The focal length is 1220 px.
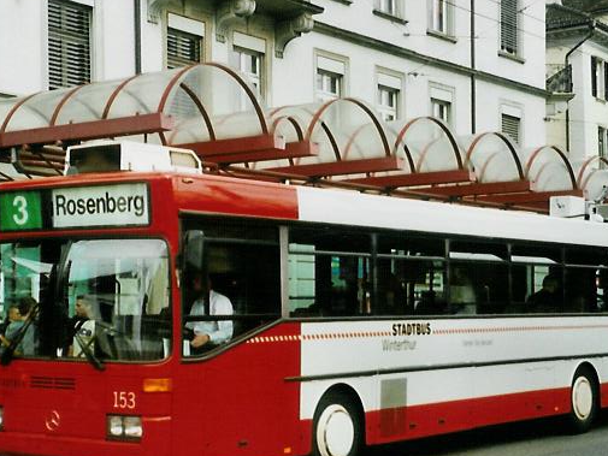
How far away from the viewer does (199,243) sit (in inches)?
401

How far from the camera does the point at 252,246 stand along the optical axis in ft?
36.6

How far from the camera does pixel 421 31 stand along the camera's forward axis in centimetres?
3104

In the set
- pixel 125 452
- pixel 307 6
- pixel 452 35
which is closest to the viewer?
pixel 125 452

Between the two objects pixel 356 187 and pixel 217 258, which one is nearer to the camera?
pixel 217 258

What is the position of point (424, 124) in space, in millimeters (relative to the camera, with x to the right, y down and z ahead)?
(1954, -1680, 19752)

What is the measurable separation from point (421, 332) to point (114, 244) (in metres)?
4.29

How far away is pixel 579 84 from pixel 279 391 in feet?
132

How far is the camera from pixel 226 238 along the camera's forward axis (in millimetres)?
10887

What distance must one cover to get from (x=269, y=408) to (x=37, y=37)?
11.6m

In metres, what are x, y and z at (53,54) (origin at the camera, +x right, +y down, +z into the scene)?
(-4.31, -2.98, 21.22)

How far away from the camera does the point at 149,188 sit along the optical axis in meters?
10.4

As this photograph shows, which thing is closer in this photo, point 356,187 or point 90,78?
point 356,187

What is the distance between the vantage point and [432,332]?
13623 millimetres

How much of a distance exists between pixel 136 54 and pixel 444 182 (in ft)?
21.8

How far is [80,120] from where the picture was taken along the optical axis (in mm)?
15160

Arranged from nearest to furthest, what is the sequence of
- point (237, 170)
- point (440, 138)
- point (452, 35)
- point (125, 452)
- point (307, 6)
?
point (125, 452) < point (237, 170) < point (440, 138) < point (307, 6) < point (452, 35)

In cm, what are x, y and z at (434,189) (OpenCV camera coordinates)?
(228, -67, 2129)

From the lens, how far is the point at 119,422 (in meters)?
10.1

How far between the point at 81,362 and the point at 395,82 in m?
20.6

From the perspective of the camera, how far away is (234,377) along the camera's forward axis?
10722mm

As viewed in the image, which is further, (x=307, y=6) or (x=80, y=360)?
(x=307, y=6)

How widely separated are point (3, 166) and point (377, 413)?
32.2 ft
